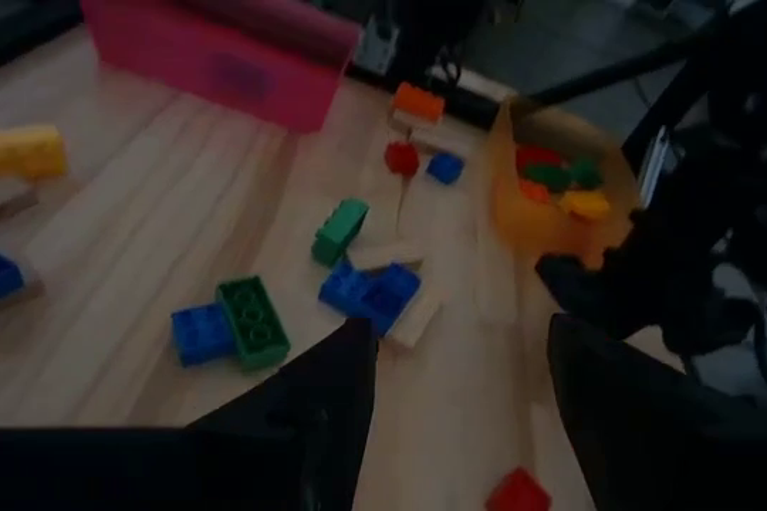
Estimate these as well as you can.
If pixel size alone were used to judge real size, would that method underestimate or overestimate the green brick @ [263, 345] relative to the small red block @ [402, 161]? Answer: Overestimate
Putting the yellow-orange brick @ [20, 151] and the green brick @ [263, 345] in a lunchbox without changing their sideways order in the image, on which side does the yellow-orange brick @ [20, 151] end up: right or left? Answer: Left
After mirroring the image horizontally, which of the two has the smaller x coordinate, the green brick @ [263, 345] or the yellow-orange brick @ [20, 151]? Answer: The green brick
